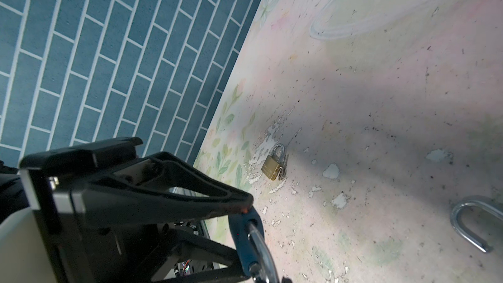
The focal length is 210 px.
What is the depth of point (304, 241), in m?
0.254
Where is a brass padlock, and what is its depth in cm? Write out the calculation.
Pixel: (273, 164)
Edge pixels: (269, 179), (279, 143)
Size in the image = sqrt((279 - 269)**2 + (179 - 143)**2) = 37 px
True size ~ 5.7 cm
Depth = focal length * true size / size in the image = 210 * 5.7 / 37 = 32.4 cm
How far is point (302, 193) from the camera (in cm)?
27.6
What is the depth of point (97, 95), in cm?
54.4
